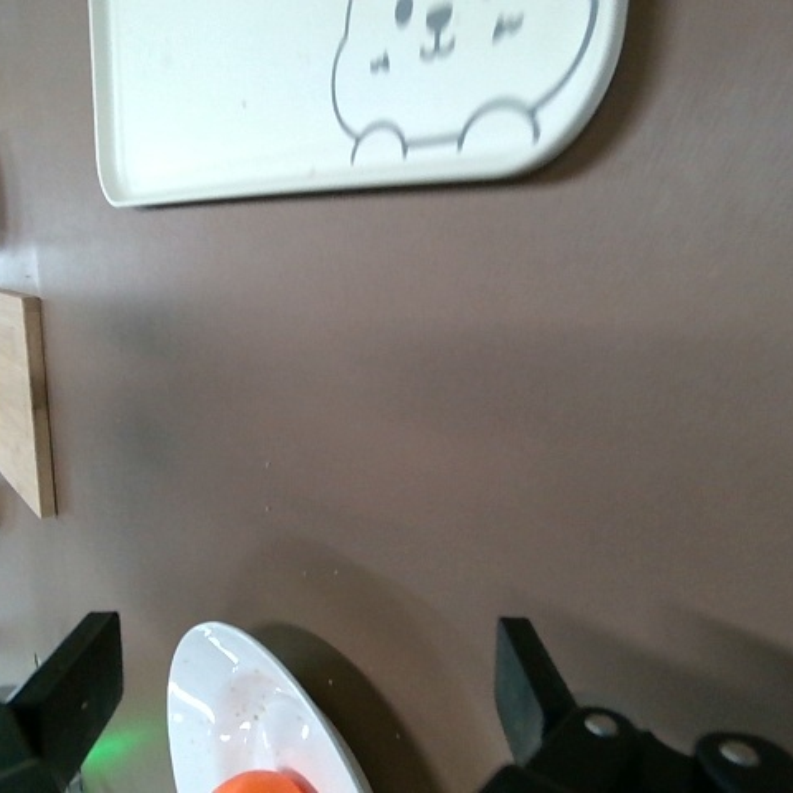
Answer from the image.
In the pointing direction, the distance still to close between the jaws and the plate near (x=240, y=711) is 20.1 cm.
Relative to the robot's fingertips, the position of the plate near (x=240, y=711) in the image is lower.
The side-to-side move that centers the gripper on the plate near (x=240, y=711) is 5.7 cm left.
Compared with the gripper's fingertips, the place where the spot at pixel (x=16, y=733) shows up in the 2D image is lower.
